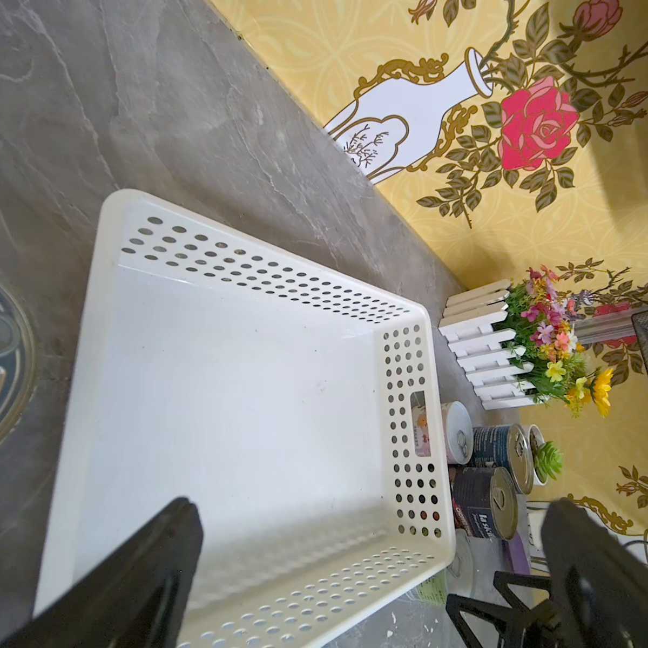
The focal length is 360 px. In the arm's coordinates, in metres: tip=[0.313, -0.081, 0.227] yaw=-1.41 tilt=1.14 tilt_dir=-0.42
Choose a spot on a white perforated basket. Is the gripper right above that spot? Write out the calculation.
White perforated basket: pixel (252, 365)
Going straight down, the gripper lands at: (96, 494)
Offset right in the image ≈ 0.100 m
Offset up in the image ≈ 0.097 m
Image right, in the arm's axes = (cos(yaw), sin(yaw)) = (cos(-1.41), sin(-1.41)) = (0.160, -0.987)
Image up, in the arm's axes = (-sin(yaw), cos(yaw)) = (0.987, 0.160)
Move = offset right × image right + offset up × image up = 0.100 × (0.160, -0.987) + 0.097 × (0.987, 0.160) = (0.112, -0.083) m
Target = tip + move = (0.313, -0.081) + (0.112, -0.083) = (0.425, -0.164) m
Distance to move = √(0.112² + (-0.083)²) = 0.139 m
Lined up (within 0.02 m)? 0.139 ≥ 0.02, so no
